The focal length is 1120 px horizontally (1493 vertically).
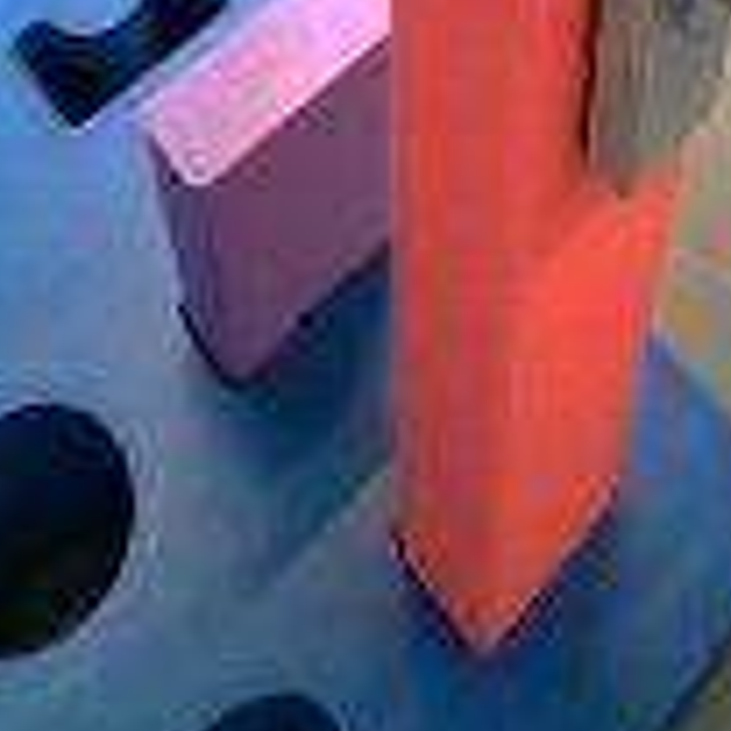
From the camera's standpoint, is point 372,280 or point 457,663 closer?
point 457,663

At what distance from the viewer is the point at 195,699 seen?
225 millimetres

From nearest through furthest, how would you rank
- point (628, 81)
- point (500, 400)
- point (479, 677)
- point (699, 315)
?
point (628, 81) → point (500, 400) → point (479, 677) → point (699, 315)

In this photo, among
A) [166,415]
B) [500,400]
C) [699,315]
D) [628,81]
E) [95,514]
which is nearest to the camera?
[628,81]

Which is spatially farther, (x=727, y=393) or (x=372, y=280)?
(x=727, y=393)

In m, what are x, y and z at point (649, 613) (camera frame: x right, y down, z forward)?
(0.058, 0.038, 0.226)

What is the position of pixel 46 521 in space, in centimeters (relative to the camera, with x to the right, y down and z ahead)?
(-7.6, 2.8, 28.1)

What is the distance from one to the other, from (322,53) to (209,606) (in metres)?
0.087

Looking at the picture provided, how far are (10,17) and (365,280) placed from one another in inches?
4.47

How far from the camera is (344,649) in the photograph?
0.227 meters

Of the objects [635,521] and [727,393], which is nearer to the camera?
[635,521]

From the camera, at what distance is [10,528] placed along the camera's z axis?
27.4 centimetres

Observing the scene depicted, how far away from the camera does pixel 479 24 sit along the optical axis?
0.134 meters

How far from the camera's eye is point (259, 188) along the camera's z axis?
8.71 inches

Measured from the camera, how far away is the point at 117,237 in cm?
26.9

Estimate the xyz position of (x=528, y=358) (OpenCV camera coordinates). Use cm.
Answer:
(2.4, -0.1, 16.3)

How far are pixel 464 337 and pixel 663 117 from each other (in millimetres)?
41

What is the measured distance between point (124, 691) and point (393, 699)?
53 millimetres

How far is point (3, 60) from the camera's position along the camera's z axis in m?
0.293

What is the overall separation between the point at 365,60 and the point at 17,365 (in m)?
0.095

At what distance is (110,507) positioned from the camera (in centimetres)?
28.4

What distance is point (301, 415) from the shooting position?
0.248 metres
